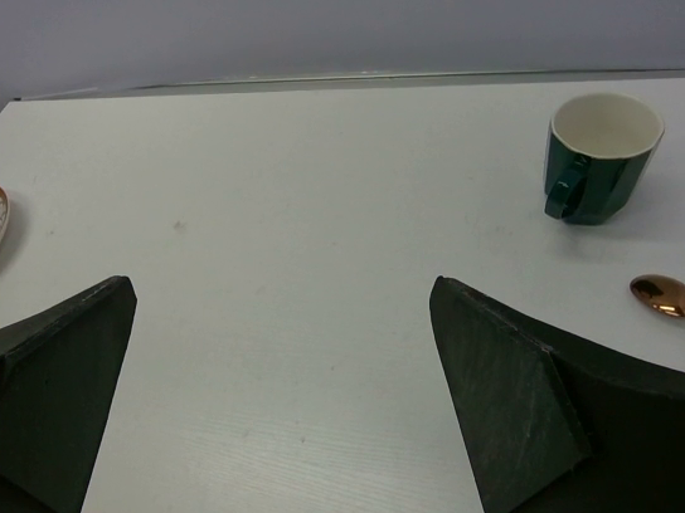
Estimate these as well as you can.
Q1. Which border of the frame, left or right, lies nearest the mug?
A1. Right

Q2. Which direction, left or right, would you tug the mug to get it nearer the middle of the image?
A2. Left

